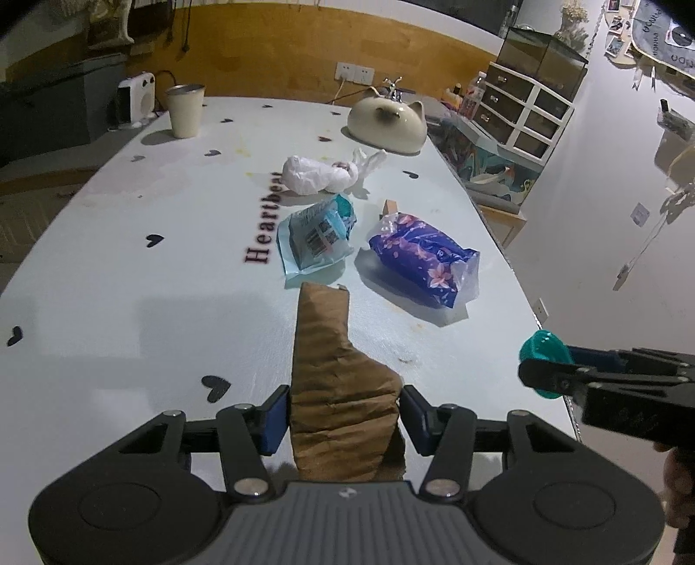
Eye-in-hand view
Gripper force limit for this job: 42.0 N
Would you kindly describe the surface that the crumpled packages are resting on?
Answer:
They are resting on a white tabletop decorated with small dark hearts.
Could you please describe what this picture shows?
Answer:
A black gripper holds a crumpled brown paper item over a white table with several crumpled packages and a cup, while another gripper at the right holds a teal object.
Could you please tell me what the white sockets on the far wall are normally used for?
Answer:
They are normally used for plugging in electrical devices to supply them with power.
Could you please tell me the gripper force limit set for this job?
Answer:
The gripper force limit for this job is 42.0 N.
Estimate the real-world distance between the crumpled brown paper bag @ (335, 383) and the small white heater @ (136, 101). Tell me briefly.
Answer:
I get 1511 mm.
